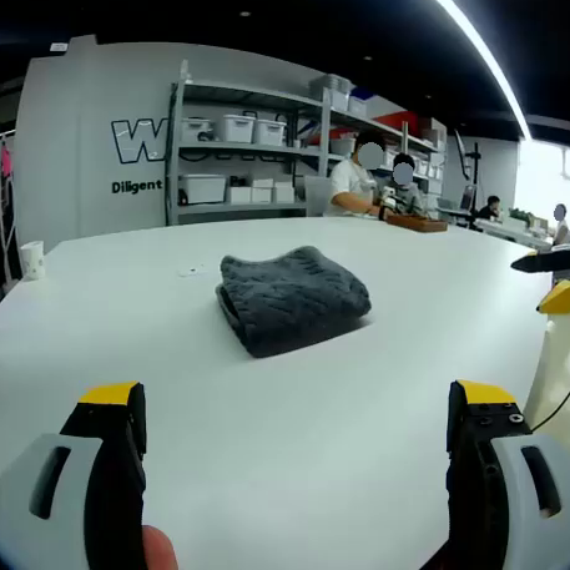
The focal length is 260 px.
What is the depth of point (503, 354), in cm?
27.6
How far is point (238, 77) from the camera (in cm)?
238.1
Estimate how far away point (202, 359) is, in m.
0.28
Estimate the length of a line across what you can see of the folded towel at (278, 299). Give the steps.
Actual span ≈ 20.1 cm
Edge pixels: (223, 311), (361, 281)
Span in the image = √((361 - 223)² + (311 - 281)²) = 141 px
